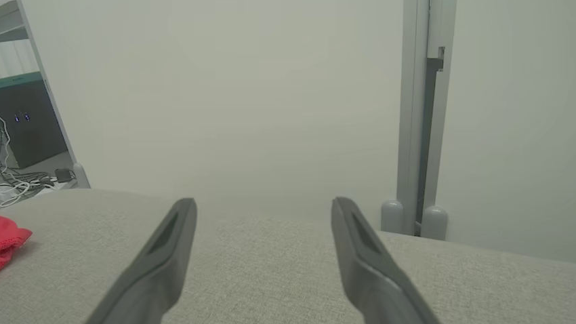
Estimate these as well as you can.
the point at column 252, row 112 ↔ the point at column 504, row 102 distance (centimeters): 41.5
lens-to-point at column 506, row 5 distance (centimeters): 45.6
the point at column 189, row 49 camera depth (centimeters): 67.8
